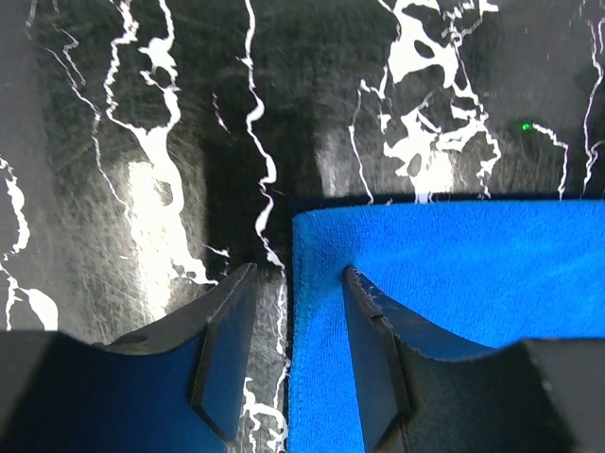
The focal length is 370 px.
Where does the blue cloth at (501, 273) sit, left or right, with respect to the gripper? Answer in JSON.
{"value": "right"}
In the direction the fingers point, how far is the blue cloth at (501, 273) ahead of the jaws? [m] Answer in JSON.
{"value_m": 0.014}
